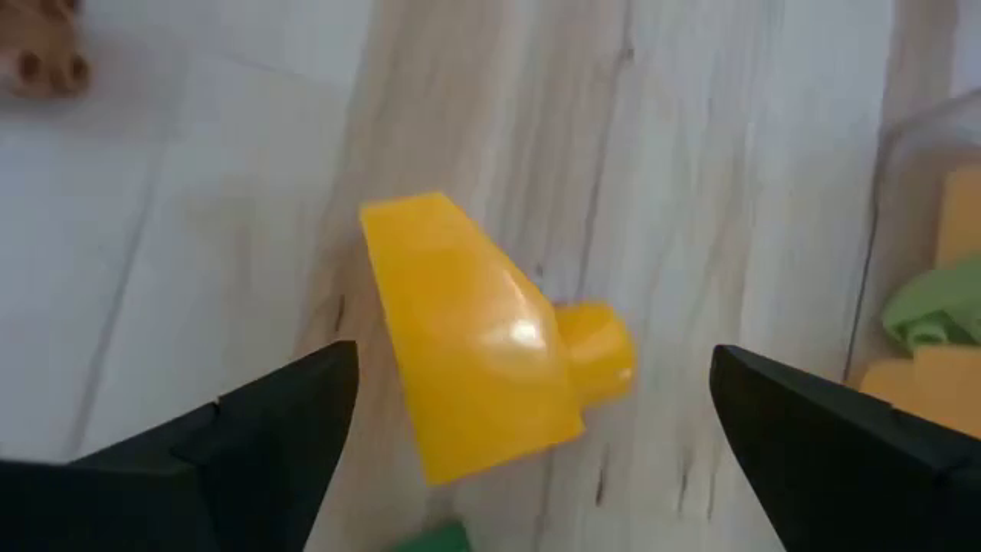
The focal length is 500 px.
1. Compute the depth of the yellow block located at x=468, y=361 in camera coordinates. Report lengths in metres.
Somewhere near 0.105 metres.
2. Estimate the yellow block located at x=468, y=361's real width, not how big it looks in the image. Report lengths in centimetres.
It's about 3.7 centimetres across.
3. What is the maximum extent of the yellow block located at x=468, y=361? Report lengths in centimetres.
I make the yellow block located at x=468, y=361 about 6.2 centimetres.
